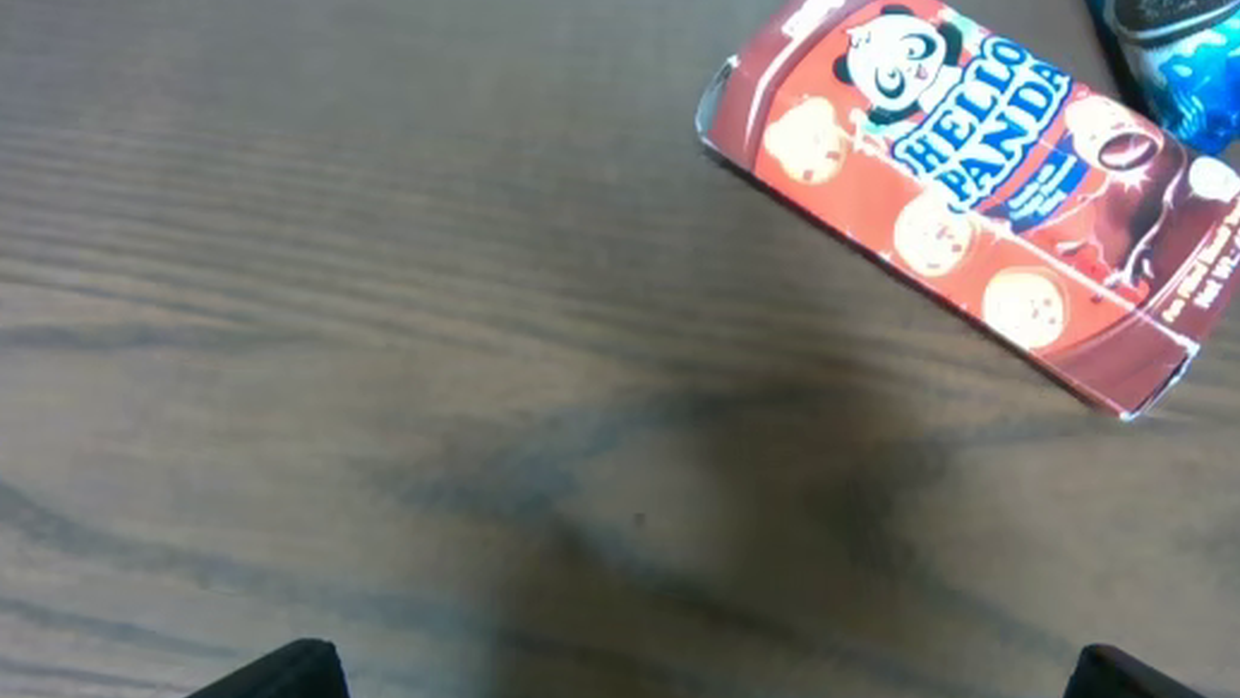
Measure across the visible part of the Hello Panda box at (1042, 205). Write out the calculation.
Physical span ~ 13.7 cm
Endpoints: (763, 31), (1219, 315)
Span in pixels = sqrt((1219 - 763)**2 + (315 - 31)**2) = 537 px
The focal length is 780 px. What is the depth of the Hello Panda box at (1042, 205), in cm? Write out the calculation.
Depth = focal length * physical span / span in pixels = 780 * 13.7 / 537 = 19.9 cm
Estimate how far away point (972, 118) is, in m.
0.20
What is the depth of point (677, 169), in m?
0.24
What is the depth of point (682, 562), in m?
0.20
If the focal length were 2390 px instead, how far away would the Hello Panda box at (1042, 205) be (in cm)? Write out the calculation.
Depth = focal length * physical span / span in pixels = 2390 * 13.7 / 537 = 61.0 cm
